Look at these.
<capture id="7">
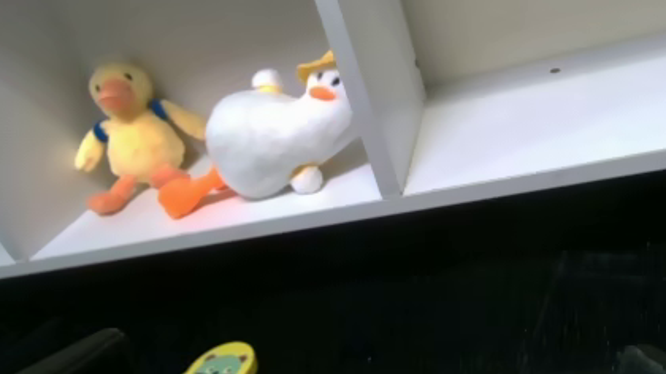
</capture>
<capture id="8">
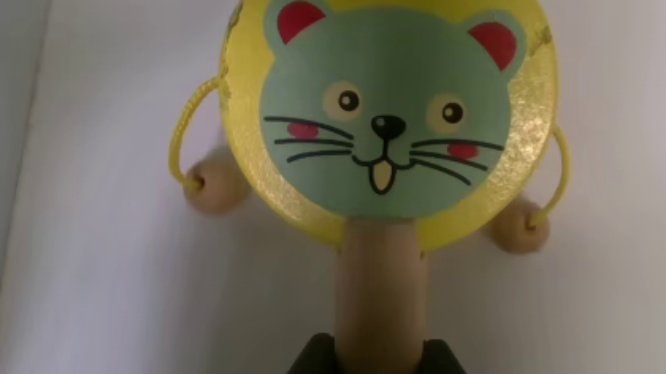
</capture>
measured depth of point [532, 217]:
11.0cm.
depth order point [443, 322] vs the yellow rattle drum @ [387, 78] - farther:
Point [443, 322].
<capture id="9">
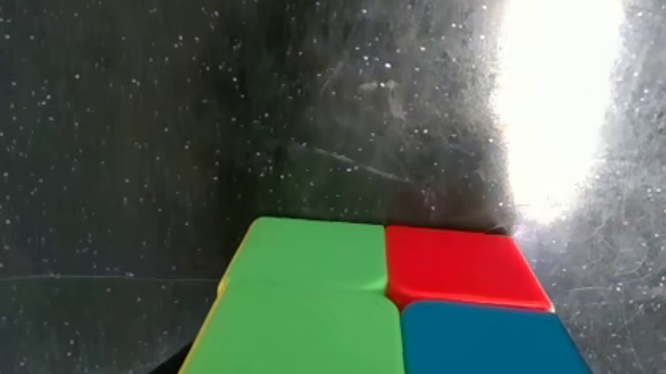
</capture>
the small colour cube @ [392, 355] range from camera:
6.5cm.
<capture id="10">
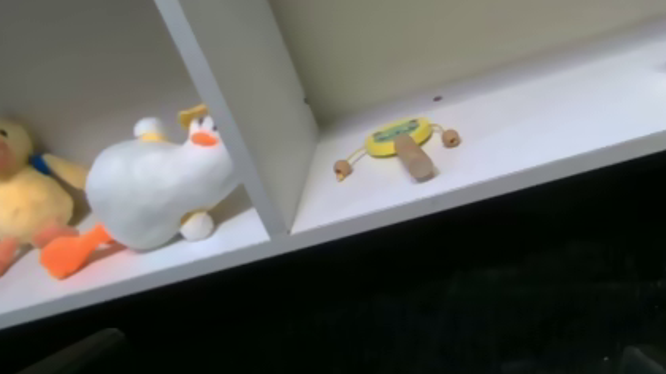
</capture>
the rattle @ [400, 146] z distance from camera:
36.1cm.
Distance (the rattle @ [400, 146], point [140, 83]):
24.4cm.
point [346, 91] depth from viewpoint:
48.9cm.
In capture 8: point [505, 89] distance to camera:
8.4cm.
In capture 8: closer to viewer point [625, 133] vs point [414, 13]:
Point [414, 13].
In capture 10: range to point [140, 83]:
46.4cm.
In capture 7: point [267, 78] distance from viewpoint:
38.2cm.
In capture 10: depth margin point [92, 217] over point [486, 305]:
13.4cm.
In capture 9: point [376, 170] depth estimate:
9.8cm.
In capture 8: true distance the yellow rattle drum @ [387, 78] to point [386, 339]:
4.3cm.
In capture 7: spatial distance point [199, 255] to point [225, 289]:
8.9cm.
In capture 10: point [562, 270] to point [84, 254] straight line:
33.8cm.
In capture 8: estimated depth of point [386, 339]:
8.4cm.
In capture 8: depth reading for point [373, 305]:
8.5cm.
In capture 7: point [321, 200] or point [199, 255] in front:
Point [321, 200].
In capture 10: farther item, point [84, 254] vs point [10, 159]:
Point [10, 159].
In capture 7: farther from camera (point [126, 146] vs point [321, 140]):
Point [126, 146].
